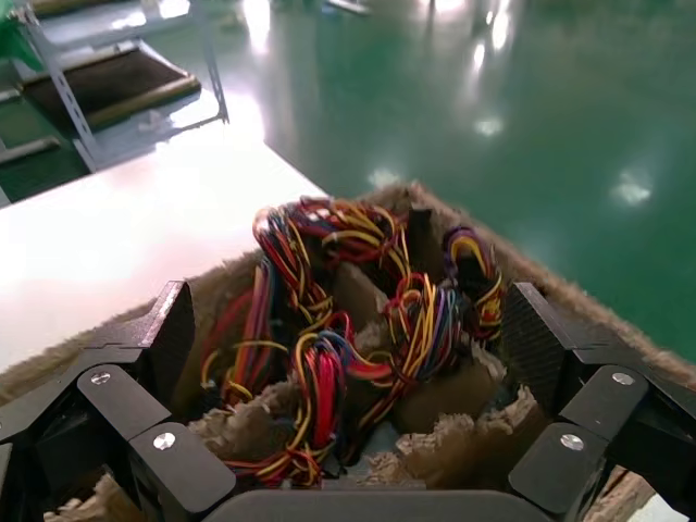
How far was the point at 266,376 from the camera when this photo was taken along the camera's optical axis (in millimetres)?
332

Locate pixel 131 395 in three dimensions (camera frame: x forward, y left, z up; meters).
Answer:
(0.088, 0.042, -0.026)

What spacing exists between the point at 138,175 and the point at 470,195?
1.337m

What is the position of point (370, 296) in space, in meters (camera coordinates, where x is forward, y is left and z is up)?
(0.348, -0.016, -0.026)

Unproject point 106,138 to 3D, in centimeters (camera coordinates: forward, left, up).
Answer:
(148.4, 78.5, 39.7)

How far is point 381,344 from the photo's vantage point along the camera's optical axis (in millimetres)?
335

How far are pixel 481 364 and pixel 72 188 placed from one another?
860 mm

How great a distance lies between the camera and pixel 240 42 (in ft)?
10.150

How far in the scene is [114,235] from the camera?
771 mm

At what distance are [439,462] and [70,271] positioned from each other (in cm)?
66.6

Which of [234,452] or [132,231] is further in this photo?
[132,231]

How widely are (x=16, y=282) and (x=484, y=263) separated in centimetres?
72.4

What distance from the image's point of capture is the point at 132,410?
0.084 m

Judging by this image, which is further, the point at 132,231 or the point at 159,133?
the point at 159,133

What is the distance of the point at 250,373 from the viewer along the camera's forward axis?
325 millimetres

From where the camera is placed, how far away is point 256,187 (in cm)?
83.1

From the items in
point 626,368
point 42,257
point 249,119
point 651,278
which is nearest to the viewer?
point 626,368

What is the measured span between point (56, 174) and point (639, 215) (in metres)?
2.257

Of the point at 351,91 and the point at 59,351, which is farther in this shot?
the point at 351,91

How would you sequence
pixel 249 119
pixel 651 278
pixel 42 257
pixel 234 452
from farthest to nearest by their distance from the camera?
pixel 249 119 > pixel 651 278 > pixel 42 257 > pixel 234 452

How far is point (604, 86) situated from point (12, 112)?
2957 millimetres

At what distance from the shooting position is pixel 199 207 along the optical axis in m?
0.806

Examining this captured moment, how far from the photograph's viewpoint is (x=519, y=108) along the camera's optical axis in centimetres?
234.3
